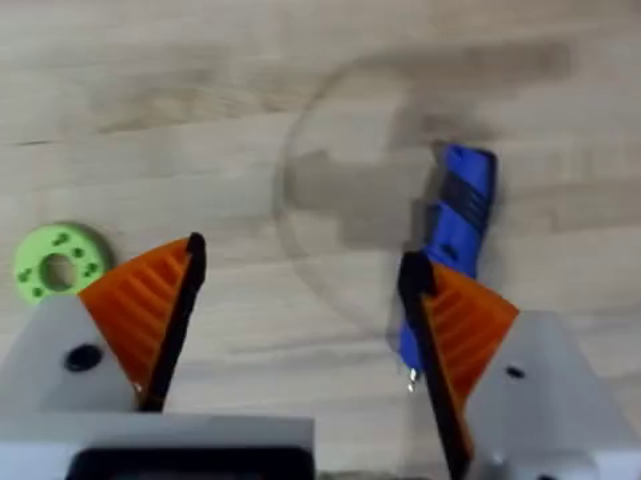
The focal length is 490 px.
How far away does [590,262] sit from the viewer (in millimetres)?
451

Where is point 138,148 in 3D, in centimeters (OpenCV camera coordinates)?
(-16.7, -8.4, 43.9)

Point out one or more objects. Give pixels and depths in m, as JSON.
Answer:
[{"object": "screwdriver", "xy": [457, 219], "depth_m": 0.409}]

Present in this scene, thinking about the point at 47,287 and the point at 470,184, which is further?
the point at 47,287

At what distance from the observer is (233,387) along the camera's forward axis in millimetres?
484

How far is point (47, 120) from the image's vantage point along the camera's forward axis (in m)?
0.436

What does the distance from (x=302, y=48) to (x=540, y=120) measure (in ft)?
0.700

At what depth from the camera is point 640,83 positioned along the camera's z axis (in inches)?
16.56

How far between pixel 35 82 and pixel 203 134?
16.2 centimetres

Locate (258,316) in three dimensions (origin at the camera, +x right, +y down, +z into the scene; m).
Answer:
(-0.060, 0.074, 0.469)

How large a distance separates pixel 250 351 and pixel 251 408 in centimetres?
6.2

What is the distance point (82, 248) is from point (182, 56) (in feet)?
0.645

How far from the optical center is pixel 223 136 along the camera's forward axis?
436 mm

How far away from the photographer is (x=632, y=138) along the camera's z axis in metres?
0.429

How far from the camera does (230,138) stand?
0.436m

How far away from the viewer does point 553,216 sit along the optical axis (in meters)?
0.444

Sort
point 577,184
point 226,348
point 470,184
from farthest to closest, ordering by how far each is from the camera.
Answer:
point 226,348
point 577,184
point 470,184

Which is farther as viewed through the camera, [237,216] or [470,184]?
[237,216]
